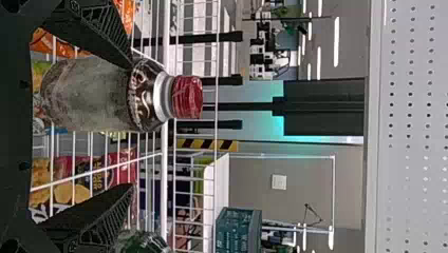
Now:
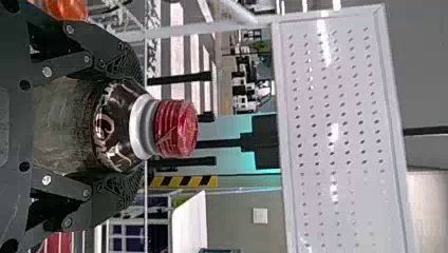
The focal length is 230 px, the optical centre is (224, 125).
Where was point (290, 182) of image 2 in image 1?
[375, 133]
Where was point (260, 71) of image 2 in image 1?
[279, 40]
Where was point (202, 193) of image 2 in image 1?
[226, 155]
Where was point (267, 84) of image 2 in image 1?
[286, 55]
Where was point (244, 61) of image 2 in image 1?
[264, 28]
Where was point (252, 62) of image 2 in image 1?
[272, 30]
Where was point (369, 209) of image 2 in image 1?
out of view
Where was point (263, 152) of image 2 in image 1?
[293, 118]
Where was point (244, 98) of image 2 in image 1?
[261, 67]
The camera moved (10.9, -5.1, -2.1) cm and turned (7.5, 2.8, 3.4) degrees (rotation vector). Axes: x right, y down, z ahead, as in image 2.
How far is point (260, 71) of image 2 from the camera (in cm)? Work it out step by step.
Same point in image 1: (279, 40)
Lens distortion: small
Corrected for the turn = (279, 40) rotated by (-7.5, -2.8, -3.4) degrees = (261, 71)
Shift in x = 261 - 260 = 1 px, too small to triangulate
Depth by eye: about 950.1 cm
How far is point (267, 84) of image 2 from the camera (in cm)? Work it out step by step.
Same point in image 1: (286, 55)
Lens distortion: small
Corrected for the turn = (286, 55) rotated by (-7.5, -2.8, -3.4) degrees = (269, 84)
Shift in x = 269 - 267 = 2 px, too small to triangulate
Depth by eye: about 951.3 cm
